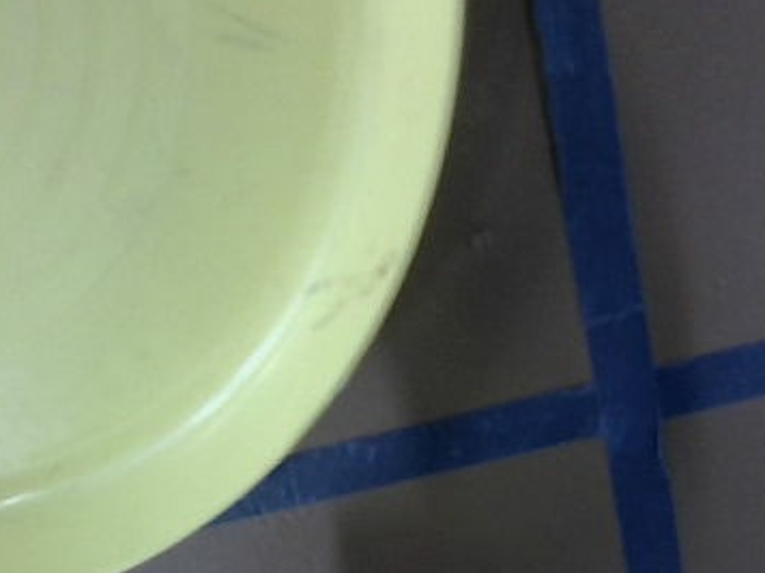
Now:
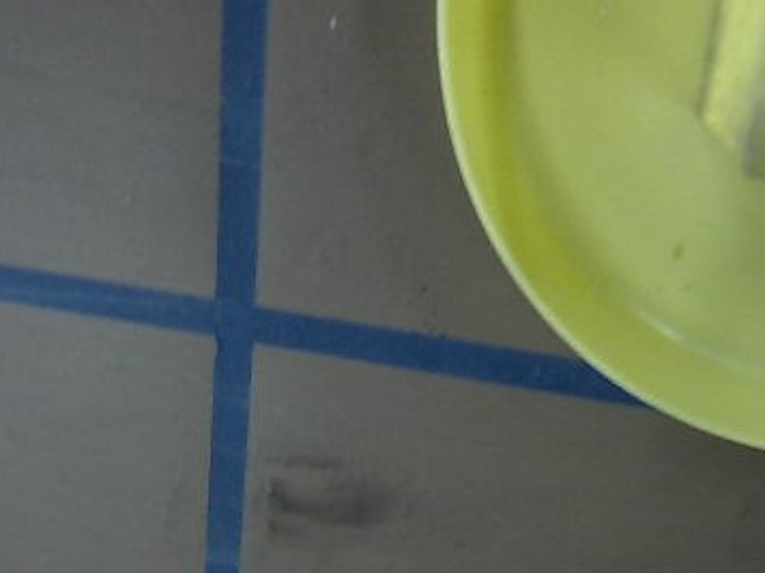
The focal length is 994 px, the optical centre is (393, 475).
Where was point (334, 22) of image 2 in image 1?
out of view
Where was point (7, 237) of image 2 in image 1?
out of view
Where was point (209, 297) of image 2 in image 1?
out of view
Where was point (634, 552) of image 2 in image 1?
out of view
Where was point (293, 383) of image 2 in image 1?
out of view
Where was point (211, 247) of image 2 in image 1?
out of view
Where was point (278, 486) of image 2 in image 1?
out of view
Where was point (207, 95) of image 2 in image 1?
out of view
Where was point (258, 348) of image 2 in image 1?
out of view
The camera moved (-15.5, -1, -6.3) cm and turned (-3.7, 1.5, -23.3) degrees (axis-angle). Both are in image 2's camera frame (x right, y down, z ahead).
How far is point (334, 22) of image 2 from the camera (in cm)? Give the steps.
Same point in image 1: out of view, so can't triangulate
Estimated depth ≈ 21.1 cm
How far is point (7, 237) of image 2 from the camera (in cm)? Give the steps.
Same point in image 1: out of view, so can't triangulate
Estimated depth ≈ 24.5 cm
